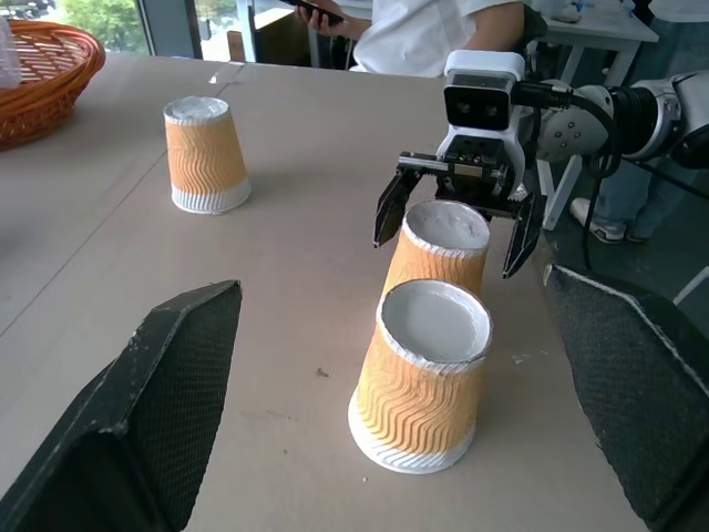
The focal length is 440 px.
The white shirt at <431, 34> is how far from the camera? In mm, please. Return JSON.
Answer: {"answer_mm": 912}
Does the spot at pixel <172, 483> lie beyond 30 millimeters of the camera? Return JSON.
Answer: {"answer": true}
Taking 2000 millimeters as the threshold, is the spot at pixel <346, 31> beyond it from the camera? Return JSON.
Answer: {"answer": false}
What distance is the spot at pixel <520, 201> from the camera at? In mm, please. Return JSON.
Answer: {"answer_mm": 303}
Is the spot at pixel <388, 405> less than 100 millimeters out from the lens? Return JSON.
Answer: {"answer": false}
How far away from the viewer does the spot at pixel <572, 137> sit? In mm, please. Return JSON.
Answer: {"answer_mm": 359}
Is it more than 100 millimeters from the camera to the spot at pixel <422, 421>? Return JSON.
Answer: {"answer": true}
